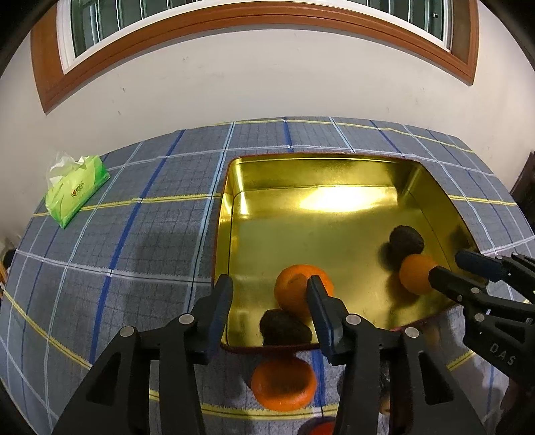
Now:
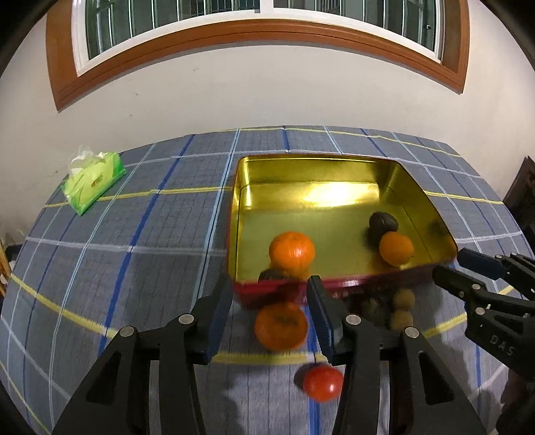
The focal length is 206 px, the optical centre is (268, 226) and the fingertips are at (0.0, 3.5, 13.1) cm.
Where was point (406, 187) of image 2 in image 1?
[428, 191]
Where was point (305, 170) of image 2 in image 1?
[311, 172]
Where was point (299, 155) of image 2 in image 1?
[302, 154]
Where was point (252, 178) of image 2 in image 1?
[247, 183]
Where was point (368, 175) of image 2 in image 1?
[385, 177]
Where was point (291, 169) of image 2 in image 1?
[293, 171]
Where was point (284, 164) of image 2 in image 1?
[285, 165]
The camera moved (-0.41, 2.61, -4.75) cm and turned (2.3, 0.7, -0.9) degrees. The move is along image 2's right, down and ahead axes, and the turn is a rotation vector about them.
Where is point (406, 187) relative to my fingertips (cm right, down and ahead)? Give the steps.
Match in image 1: (428, 191)
Lens distortion: too large to triangulate
Estimated depth ≈ 24.4 cm
Right of the camera ≈ 19.8 cm
Down from the camera ≈ -5.6 cm
From the fingertips = (right, down, depth) - fingertips = (19.8, -5.6, 24.4) - (0.0, 3.5, 13.1) = (19.8, -9.1, 11.3) cm
Is that point where the fingertips would close? no
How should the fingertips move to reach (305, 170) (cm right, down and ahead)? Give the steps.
Match in image 1: (311, 172)
Lens distortion: small
Corrected for the turn = (311, 172) rotated by (-2.3, -0.7, 0.9) degrees = (309, 182)
Disparity in y = 182 - 170 = 12 px
Pixels from centre = 182 - 226 = -44 px
Depth = (focal length · move down - pixels from centre · move ahead) / disparity = (206 · 2.61 - (-44) · (-4.75)) / 12 = (537.66 - 209) / 12 = 328.66 / 12 = 27.4 cm
Right of the camera ≈ 5.1 cm
Down from the camera ≈ -7.7 cm
From the fingertips = (right, down, depth) - fingertips = (5.1, -7.7, 27.4) - (0.0, 3.5, 13.1) = (5.1, -11.2, 14.3) cm
Is that point where the fingertips would close? no
